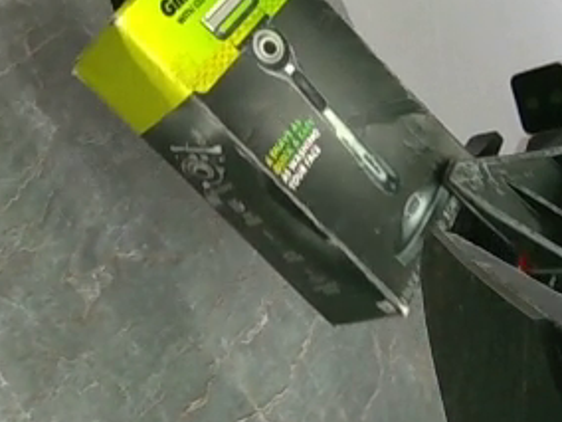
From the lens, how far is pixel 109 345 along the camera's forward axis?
37.5cm

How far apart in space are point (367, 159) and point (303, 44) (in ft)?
0.200

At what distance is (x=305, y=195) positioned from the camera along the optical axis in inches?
13.42

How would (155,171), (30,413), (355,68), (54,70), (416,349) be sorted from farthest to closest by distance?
(416,349) > (155,171) > (54,70) > (355,68) > (30,413)

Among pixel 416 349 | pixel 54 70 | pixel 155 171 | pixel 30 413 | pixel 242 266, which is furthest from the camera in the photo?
pixel 416 349

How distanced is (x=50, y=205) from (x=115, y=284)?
0.053 metres

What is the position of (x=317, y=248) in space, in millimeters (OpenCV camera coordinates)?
(16, 16, 350)

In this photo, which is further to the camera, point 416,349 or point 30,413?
point 416,349

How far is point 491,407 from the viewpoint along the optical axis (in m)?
0.118

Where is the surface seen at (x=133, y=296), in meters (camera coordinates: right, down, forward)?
(-0.076, 0.044, 0.399)

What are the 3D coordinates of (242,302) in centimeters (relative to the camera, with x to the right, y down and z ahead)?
(-2.4, 5.5, 47.6)

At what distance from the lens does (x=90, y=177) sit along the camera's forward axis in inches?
15.78

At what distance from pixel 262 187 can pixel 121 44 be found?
8.5 centimetres

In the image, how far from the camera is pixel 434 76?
2.612 ft

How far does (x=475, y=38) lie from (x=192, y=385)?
50.1cm

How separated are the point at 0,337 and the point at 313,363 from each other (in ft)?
0.793

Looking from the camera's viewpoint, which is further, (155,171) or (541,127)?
(541,127)

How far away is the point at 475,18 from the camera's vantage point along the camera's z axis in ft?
2.513

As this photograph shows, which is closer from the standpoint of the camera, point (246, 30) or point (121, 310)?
point (246, 30)

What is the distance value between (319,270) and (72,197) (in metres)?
0.130

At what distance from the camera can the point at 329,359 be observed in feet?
1.755

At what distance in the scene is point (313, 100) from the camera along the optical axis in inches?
13.94

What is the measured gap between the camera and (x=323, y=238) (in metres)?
0.345
